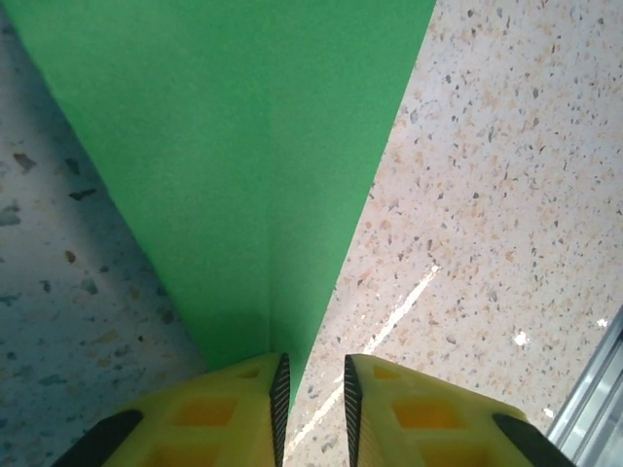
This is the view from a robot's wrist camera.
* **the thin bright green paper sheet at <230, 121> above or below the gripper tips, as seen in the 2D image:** above
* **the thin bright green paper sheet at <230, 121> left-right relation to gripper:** left
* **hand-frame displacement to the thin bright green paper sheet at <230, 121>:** left 1.9 cm / up 5.7 cm / forward 1.5 cm
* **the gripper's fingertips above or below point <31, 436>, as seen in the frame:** above
